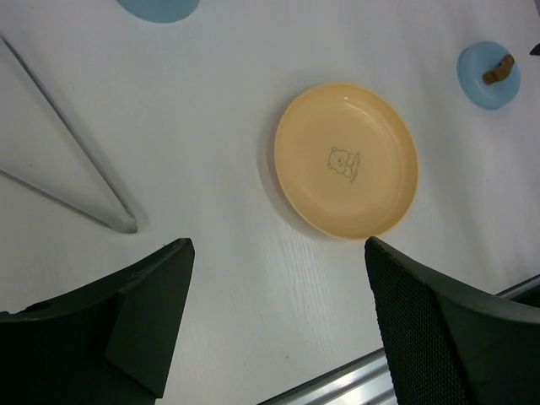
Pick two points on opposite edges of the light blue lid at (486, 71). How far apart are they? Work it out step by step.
Actual span ≈ 10.6 cm
Opposite edges: (469, 46), (507, 102)
Apparent span = sqrt((507 - 469)^2 + (102 - 46)^2) = 68 px
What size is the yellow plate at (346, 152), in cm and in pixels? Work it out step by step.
Actual span ≈ 19.6 cm
Opposite edges: (312, 88), (379, 233)
Apparent span = sqrt((379 - 312)^2 + (233 - 88)^2) = 160 px
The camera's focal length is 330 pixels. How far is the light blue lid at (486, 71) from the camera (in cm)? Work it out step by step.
Depth = focal length * actual span / apparent span = 330 * 10.6 / 68 = 51.4 cm
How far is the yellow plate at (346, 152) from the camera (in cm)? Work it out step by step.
Depth = focal length * actual span / apparent span = 330 * 19.6 / 160 = 40.4 cm
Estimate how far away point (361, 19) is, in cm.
47.2
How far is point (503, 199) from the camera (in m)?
0.503
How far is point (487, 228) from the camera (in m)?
0.485
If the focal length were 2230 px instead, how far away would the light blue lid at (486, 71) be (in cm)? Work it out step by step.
Depth = focal length * actual span / apparent span = 2230 * 10.6 / 68 = 347.6 cm
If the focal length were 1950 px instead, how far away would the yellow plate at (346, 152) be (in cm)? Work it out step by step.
Depth = focal length * actual span / apparent span = 1950 * 19.6 / 160 = 238.9 cm
